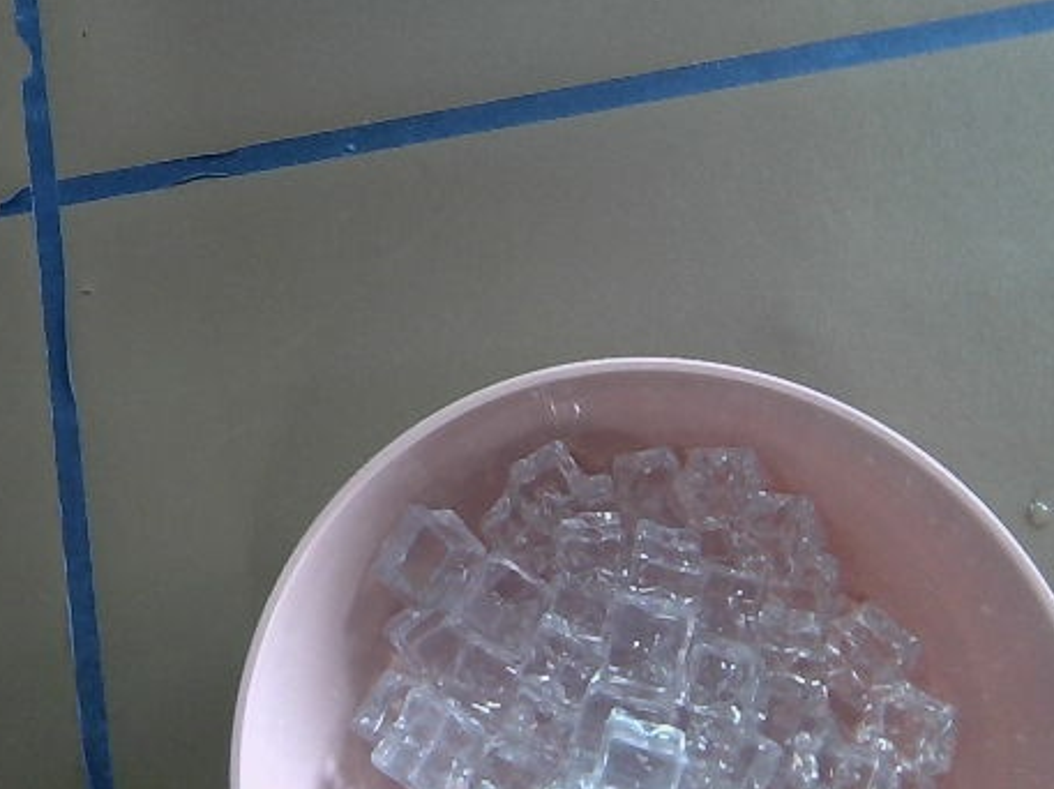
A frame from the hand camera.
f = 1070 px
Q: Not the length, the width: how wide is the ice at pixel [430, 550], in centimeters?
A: 2.6 cm
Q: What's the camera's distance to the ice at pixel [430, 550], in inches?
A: 12.5 in
